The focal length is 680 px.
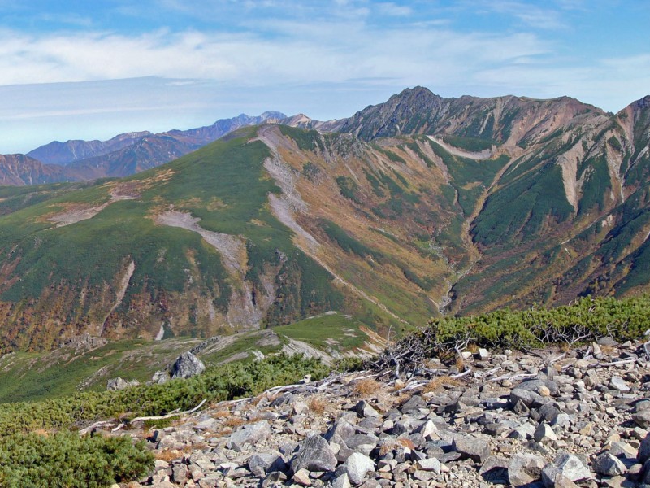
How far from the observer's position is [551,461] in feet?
41.6

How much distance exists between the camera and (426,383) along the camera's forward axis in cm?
2028

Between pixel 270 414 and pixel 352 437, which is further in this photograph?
pixel 270 414

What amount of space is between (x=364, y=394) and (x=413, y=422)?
4411 millimetres

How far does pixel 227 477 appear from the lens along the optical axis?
14.7 meters

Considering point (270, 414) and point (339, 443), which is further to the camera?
point (270, 414)

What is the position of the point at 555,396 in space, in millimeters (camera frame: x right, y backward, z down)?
(5965, -16885, 3922)

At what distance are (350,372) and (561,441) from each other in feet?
38.8

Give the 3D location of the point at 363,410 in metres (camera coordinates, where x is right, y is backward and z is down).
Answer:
(1.11, -18.19, 4.47)

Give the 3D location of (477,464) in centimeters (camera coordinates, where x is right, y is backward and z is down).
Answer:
(303, -1304, 431)

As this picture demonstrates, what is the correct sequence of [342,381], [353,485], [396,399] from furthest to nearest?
[342,381]
[396,399]
[353,485]

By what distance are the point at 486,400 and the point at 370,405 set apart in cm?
337

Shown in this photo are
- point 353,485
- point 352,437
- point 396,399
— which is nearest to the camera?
point 353,485

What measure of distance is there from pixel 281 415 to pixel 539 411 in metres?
7.32

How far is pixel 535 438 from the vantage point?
14.0m

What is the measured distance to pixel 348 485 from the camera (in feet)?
42.0

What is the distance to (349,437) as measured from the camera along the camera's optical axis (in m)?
15.2

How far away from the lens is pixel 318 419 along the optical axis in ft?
60.8

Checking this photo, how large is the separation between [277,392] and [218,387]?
235 centimetres

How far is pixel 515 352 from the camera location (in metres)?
23.0

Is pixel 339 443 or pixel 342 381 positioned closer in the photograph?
pixel 339 443

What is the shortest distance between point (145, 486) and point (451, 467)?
636 centimetres

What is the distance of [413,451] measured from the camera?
543 inches
